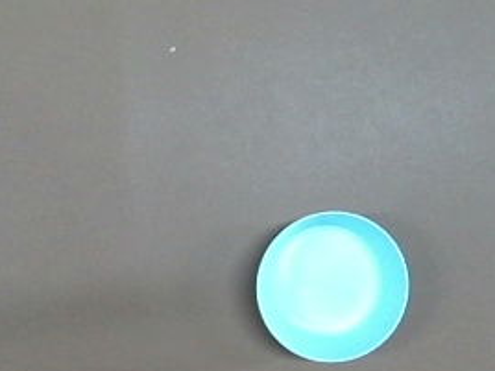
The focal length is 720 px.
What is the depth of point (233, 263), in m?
0.603
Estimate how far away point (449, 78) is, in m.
0.584
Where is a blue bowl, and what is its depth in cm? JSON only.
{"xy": [333, 275], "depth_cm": 60.1}
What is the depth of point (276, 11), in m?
0.576
